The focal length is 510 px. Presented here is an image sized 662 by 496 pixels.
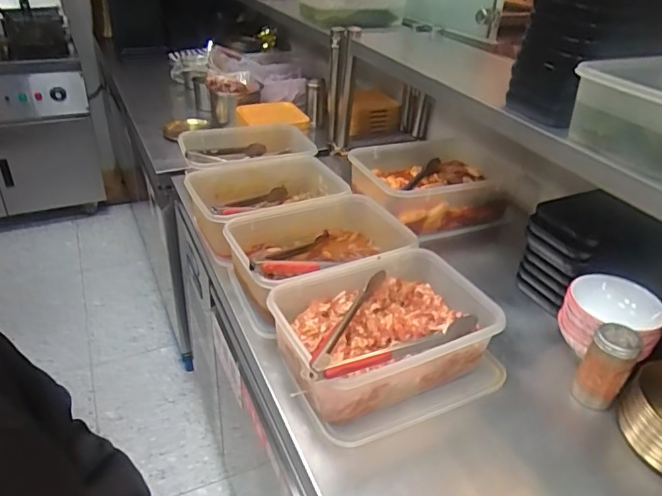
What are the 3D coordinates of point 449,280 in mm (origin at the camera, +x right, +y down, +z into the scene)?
(192, 54, 844)

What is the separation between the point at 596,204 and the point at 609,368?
0.994 feet

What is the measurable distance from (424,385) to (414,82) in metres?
0.724

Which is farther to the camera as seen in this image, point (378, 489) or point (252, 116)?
point (252, 116)

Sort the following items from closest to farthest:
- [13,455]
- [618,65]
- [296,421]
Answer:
[13,455] < [296,421] < [618,65]

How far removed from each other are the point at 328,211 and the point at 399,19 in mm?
741

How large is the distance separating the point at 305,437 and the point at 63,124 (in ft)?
6.961

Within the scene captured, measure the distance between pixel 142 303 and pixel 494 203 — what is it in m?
1.465

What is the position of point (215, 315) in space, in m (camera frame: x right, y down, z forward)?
(-0.240, 0.139, 1.053)

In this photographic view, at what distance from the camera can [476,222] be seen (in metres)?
1.165

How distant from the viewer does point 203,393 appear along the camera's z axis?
5.579ft

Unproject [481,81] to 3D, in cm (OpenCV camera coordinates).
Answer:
(38.5, -42.8, 133.0)

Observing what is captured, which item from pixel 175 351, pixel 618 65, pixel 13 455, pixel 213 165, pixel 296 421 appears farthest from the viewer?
pixel 175 351

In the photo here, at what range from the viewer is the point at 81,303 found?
2009mm

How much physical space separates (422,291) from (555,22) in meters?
0.450

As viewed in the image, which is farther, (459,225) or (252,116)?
(252,116)

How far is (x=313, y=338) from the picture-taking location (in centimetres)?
73.8

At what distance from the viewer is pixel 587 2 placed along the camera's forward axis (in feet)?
2.381

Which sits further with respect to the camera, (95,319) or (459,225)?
(95,319)

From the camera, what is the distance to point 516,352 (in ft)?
2.706

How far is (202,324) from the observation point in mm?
1337

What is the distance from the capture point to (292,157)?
1149 millimetres

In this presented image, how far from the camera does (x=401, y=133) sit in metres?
1.538
